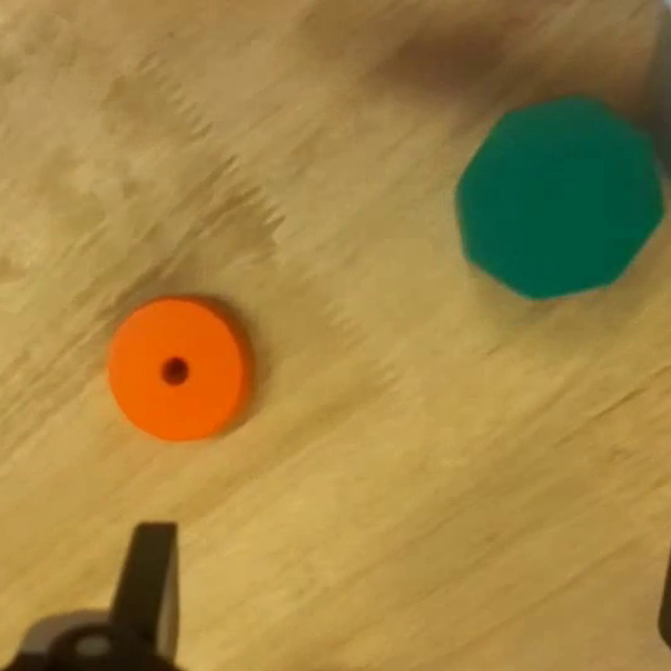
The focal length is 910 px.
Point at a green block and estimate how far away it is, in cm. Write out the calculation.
Position in the image: (558, 190)
Endpoints: (482, 145), (637, 253)
Span in the image = sqrt((637 - 482)^2 + (253 - 145)^2) = 189 px
Real span: about 3.7 cm
Distance from the camera = focal length * real span / span in the image = 910 * 3.7 / 189 = 17.8 cm
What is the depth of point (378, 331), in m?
0.228
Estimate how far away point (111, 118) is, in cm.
23.1
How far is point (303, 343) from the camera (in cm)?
23.2
